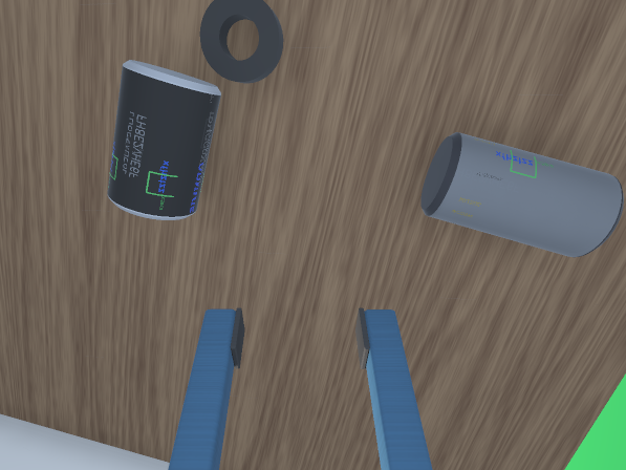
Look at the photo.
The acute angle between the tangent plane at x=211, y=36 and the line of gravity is 90 deg.
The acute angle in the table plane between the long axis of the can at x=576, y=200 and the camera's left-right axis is 15 deg.
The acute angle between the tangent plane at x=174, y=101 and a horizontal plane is 29 deg.
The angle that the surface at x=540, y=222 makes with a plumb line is 72 deg.
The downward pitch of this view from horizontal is 71 deg.
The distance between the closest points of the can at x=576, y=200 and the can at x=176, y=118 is 18 cm.
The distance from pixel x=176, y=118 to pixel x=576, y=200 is 28 cm.
